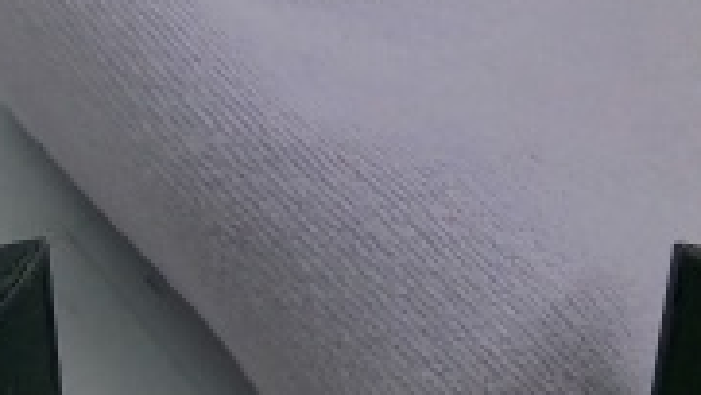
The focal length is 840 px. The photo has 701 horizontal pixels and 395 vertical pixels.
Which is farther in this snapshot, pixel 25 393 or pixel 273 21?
pixel 273 21

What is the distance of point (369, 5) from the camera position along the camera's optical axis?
148 millimetres

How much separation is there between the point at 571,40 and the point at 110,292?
10.7 cm

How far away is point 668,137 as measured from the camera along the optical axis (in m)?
0.172

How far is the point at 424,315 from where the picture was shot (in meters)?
0.109

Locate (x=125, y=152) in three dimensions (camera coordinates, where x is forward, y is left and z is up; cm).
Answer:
(12.1, 3.3, 0.6)

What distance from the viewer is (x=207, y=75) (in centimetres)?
11.7

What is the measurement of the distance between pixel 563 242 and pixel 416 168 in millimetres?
23

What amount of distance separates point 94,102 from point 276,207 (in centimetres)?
3.3

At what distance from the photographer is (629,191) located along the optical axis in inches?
5.56

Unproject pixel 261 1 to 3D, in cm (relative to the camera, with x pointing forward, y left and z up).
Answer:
(13.2, 1.4, 3.0)

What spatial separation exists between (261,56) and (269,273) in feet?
0.106

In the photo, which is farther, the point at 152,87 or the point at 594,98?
the point at 594,98

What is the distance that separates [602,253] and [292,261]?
0.130ft

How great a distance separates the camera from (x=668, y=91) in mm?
186

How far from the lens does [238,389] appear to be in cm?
14.0

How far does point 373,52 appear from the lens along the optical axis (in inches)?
5.22

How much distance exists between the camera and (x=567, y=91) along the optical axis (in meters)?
0.167

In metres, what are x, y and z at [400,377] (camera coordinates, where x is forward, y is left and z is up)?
(0.108, -0.006, -0.023)

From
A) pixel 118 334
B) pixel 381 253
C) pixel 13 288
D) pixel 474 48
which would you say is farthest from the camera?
pixel 474 48

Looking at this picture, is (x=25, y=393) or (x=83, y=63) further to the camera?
(x=83, y=63)

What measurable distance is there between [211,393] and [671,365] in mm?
74

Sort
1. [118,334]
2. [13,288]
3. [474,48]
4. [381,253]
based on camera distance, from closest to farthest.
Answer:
[13,288], [381,253], [118,334], [474,48]
